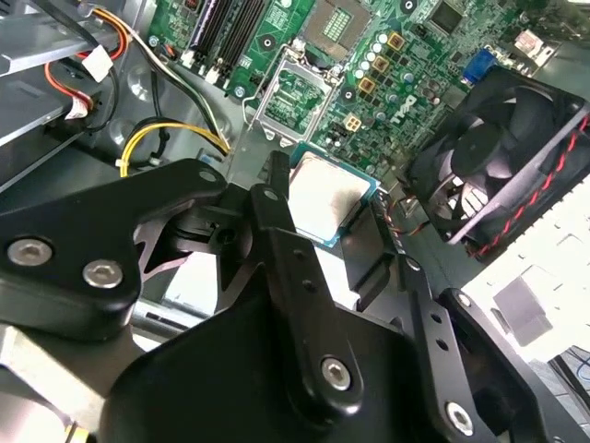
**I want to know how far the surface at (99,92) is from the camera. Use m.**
0.29 metres.

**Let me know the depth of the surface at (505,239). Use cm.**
19 centimetres.

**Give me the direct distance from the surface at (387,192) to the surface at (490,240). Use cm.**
13 centimetres.

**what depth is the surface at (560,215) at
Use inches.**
7 inches.

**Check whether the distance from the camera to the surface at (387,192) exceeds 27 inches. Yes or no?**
No.

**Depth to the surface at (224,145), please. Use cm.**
30 centimetres.

